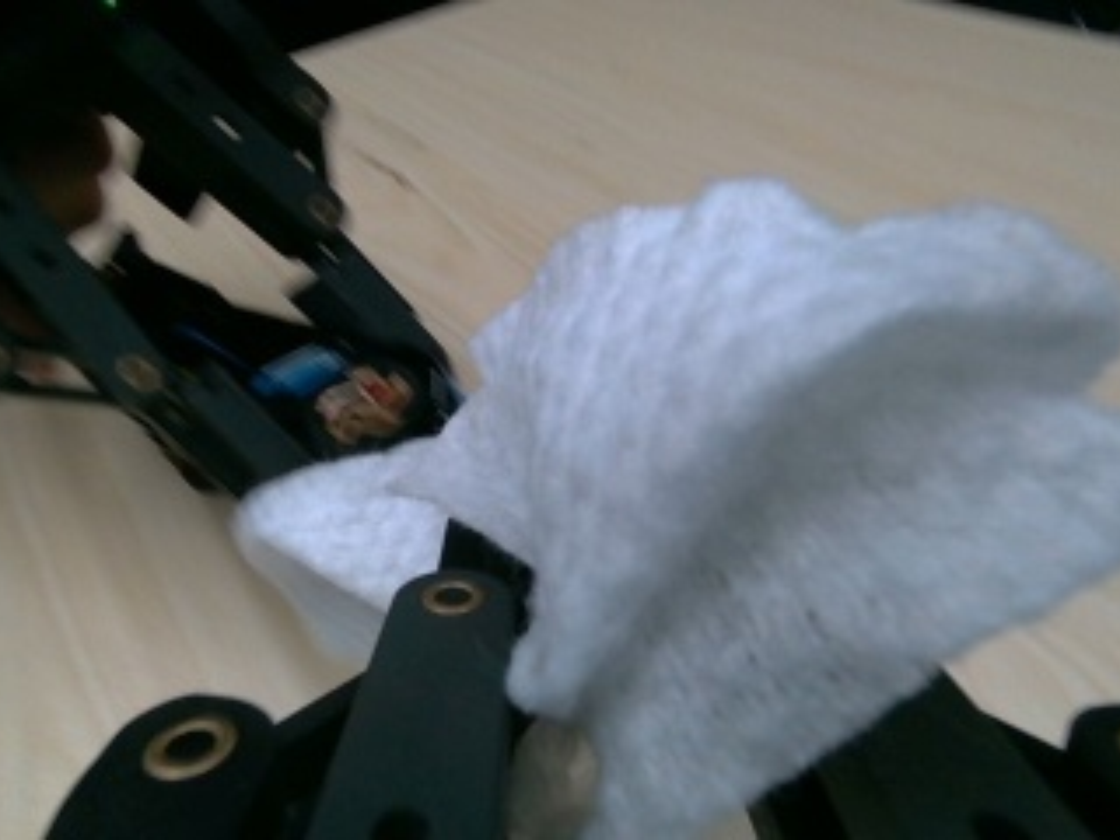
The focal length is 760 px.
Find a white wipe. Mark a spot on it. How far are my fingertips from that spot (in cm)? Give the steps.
Where the fingertips would meet: pixel (577, 464), depth ≈ 11.2 cm
White wipe: pixel (803, 477), depth ≈ 6.1 cm
Ahead = object depth − fingertip depth = 6.1 − 11.2 = -5.1 cm
Right of the fingertips ≈ 1.4 cm
Down from the fingertips ≈ -0.2 cm
Straight-line distance = √(ahead² + right² + down²) = √((-5.1)² + 1.4² + (-0.2)²) = 5.3 cm
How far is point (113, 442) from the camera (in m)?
0.249
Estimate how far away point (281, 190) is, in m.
0.157
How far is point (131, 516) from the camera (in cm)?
22.5
